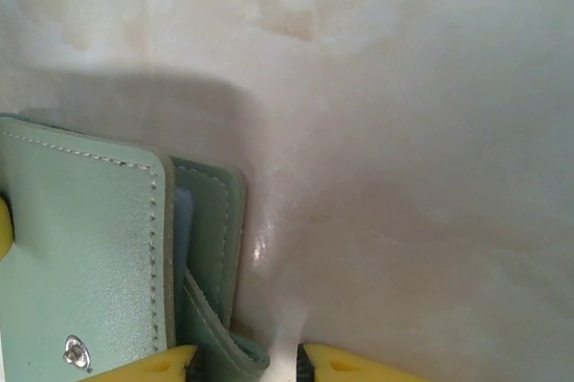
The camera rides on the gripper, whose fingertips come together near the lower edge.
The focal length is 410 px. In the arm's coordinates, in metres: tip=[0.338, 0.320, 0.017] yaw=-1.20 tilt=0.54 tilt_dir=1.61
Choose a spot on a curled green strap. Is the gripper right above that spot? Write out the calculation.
Curled green strap: pixel (233, 359)
Where the gripper would land: (251, 364)
Error right in the picture ≈ -0.001 m
Error up in the picture ≈ 0.005 m
Picture right, in the arm's axes = (cos(yaw), sin(yaw)) = (cos(-1.20), sin(-1.20)) = (0.362, -0.932)
Picture up, in the arm's axes = (-sin(yaw), cos(yaw)) = (0.932, 0.362)
Move = error right × picture right + error up × picture up = -0.001 × (0.362, -0.932) + 0.005 × (0.932, 0.362) = (0.004, 0.003) m
Goal = tip + move = (0.338, 0.320) + (0.004, 0.003) = (0.342, 0.323) m
Distance to move = √(0.004² + 0.003²) = 0.005 m
Lined up (within 0.02 m)? 0.005 < 0.02, so yes
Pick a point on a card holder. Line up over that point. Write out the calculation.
Card holder: pixel (86, 255)
Where the gripper would land: (251, 364)
Error right in the picture ≈ -0.037 m
Error up in the picture ≈ 0.023 m
Picture right, in the arm's axes = (cos(yaw), sin(yaw)) = (cos(-1.20), sin(-1.20)) = (0.362, -0.932)
Picture up, in the arm's axes = (-sin(yaw), cos(yaw)) = (0.932, 0.362)
Move = error right × picture right + error up × picture up = -0.037 × (0.362, -0.932) + 0.023 × (0.932, 0.362) = (0.008, 0.043) m
Goal = tip + move = (0.338, 0.320) + (0.008, 0.043) = (0.346, 0.363) m
Distance to move = √(0.008² + 0.043²) = 0.044 m
Lined up to begin with (within 0.02 m)? 0.044 ≥ 0.02, so no
